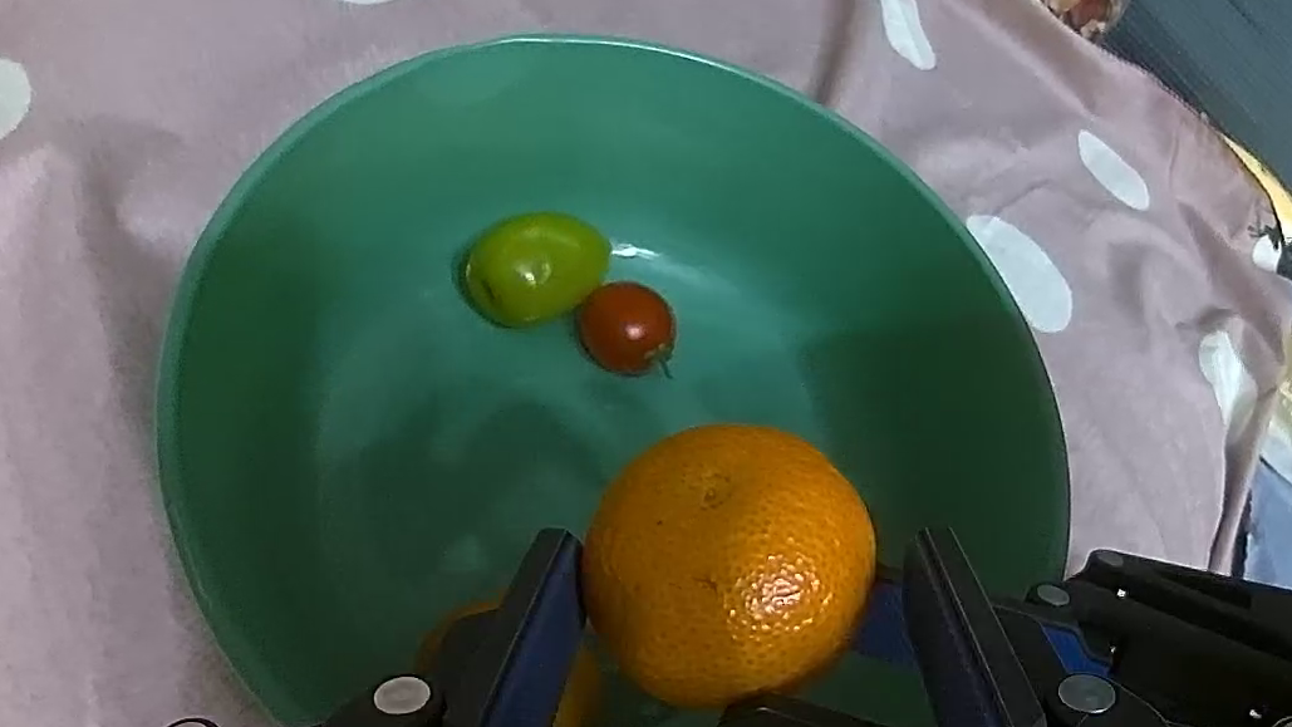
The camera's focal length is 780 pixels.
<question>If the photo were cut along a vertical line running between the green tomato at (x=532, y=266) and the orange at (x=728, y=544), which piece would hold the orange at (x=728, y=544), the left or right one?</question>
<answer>right</answer>
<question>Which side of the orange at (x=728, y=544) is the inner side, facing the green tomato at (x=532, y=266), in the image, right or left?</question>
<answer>left</answer>
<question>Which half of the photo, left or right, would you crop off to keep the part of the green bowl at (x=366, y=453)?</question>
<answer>right</answer>
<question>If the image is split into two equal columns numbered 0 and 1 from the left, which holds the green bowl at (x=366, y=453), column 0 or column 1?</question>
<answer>column 0</answer>
